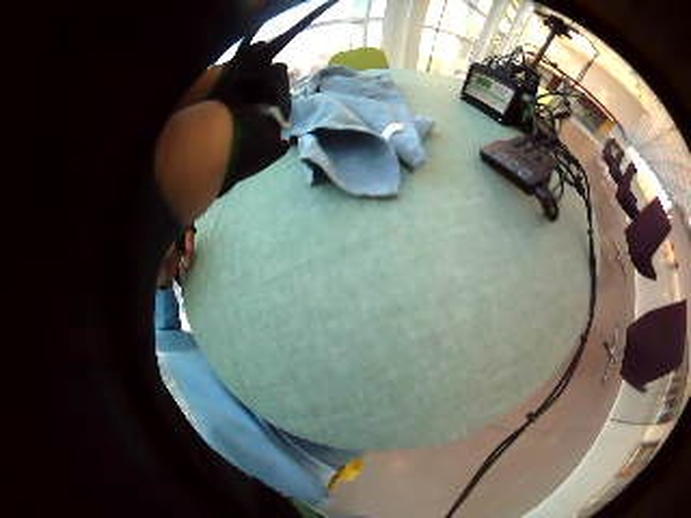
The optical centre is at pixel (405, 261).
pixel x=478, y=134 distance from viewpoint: 21 cm.
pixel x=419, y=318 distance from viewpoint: 13 cm.
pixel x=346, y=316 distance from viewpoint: 13 cm.
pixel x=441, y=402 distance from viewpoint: 11 cm.
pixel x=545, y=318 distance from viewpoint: 13 cm.
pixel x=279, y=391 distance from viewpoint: 10 cm.
